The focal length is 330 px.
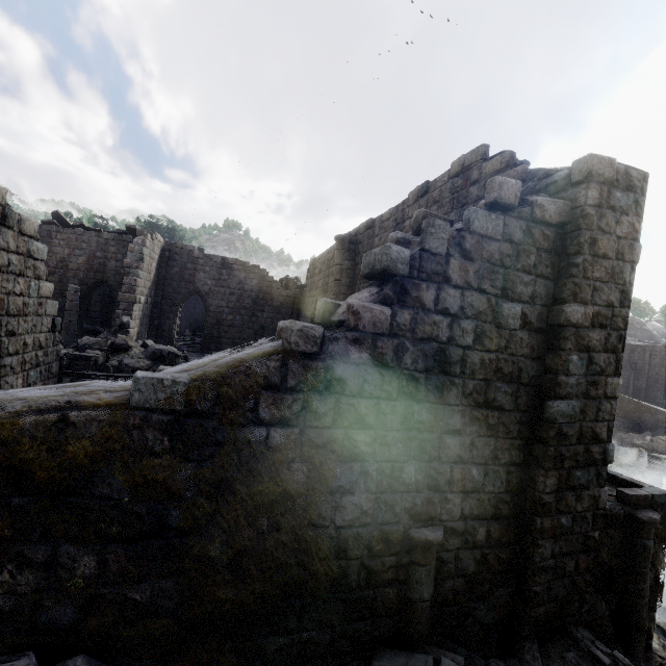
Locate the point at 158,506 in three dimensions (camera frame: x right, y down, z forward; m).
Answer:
(-1.85, 1.84, 3.54)

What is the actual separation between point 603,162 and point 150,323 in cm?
2191

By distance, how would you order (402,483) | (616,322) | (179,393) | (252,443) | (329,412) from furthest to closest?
(616,322), (402,483), (329,412), (252,443), (179,393)

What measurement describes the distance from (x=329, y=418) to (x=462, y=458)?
2164 millimetres

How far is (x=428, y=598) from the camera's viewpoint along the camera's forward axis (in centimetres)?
458

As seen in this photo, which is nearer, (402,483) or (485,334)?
(402,483)

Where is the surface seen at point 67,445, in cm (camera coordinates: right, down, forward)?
(-263, 112, 329)

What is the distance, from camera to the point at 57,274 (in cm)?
1938

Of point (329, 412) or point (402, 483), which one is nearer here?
point (329, 412)

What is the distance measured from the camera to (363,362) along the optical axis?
4.29 m

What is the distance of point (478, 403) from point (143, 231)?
62.1 feet

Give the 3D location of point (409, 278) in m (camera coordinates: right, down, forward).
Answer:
(1.02, -0.73, 4.44)

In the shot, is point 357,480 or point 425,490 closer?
point 357,480

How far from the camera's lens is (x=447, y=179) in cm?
846

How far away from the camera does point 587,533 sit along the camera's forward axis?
5.25 metres

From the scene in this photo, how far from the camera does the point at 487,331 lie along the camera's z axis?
4.84m

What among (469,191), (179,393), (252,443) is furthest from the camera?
(469,191)

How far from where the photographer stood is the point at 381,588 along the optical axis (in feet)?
14.6

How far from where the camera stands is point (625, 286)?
5.23 m

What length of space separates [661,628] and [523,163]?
12.0 m

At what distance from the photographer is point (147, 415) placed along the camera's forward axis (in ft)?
11.5

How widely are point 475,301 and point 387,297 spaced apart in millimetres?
1373

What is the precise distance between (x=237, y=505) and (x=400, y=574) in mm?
2533
